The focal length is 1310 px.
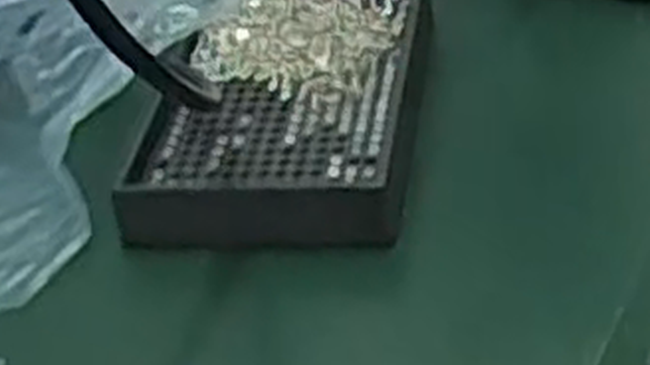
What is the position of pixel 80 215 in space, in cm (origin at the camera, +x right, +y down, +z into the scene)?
(-7.9, 1.0, 43.5)

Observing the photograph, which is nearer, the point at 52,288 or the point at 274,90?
the point at 52,288

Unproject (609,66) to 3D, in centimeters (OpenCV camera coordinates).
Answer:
(10.2, -4.2, 46.3)

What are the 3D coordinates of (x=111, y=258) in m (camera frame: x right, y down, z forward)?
(-0.068, 0.024, 0.433)

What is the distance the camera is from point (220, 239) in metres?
0.43

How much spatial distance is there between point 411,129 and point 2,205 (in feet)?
0.47

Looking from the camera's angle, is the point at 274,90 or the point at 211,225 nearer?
the point at 211,225

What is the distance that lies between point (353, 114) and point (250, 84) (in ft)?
0.15

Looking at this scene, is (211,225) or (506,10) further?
(506,10)

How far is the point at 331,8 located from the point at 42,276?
0.513ft

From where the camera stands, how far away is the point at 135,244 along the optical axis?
1.452ft

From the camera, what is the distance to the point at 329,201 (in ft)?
1.36

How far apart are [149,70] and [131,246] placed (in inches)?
4.20

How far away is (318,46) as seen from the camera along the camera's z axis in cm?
49.1

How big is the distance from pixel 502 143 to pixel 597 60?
0.05 metres

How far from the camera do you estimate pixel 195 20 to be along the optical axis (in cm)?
44.7

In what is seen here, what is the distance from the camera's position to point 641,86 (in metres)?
0.44

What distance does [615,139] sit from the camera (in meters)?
0.44

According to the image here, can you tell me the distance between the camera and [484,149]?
1.483ft

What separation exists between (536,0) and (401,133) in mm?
105

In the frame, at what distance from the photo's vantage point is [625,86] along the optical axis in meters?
0.45
